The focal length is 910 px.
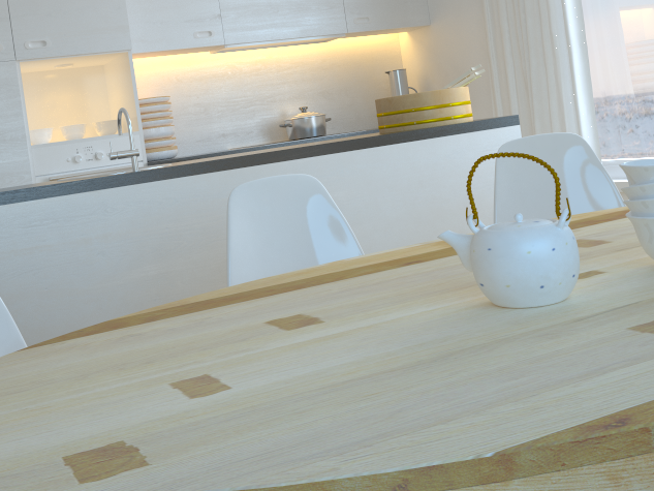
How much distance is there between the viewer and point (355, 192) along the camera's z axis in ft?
10.6

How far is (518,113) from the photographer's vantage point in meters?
5.00

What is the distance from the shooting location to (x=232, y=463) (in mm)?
832

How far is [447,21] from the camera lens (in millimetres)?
5535

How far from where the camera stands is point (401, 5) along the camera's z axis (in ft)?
18.4

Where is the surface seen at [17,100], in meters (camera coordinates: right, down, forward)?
(-1.53, -0.71, 4.40)

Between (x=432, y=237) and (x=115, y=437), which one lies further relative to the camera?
(x=432, y=237)

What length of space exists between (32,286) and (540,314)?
75.6 inches

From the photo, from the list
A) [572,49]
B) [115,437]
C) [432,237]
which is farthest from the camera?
[572,49]

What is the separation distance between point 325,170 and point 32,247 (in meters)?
1.03

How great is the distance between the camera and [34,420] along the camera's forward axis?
3.43ft

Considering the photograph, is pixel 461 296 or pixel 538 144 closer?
pixel 461 296

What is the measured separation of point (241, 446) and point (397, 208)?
2492 mm

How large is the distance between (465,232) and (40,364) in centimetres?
234

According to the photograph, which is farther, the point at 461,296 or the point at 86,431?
the point at 461,296

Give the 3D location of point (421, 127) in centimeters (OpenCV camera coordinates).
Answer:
(36, -45, 350)

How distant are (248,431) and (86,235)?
2.03 metres

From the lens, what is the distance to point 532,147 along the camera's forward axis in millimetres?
2630

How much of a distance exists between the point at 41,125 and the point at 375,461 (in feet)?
15.1

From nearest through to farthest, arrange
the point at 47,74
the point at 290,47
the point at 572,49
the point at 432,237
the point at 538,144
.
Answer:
the point at 538,144
the point at 432,237
the point at 572,49
the point at 47,74
the point at 290,47

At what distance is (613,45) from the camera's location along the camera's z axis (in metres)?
4.54

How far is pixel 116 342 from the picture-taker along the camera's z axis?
1.41 meters

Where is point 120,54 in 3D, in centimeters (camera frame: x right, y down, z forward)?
(-110, -101, 472)
